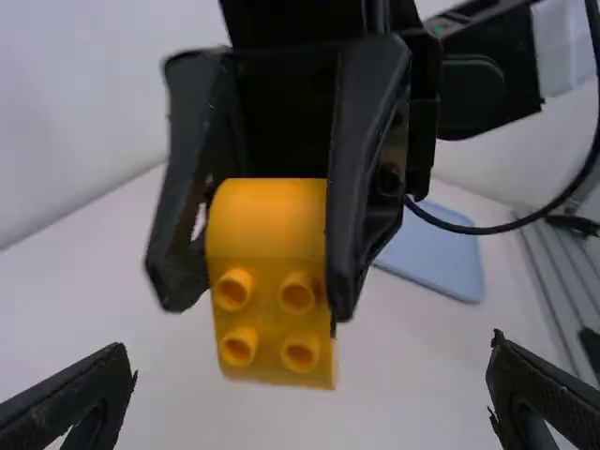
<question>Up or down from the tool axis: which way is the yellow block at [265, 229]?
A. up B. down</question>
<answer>A</answer>
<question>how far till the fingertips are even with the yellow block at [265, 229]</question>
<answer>0.2 in</answer>
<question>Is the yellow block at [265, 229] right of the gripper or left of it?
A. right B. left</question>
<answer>B</answer>
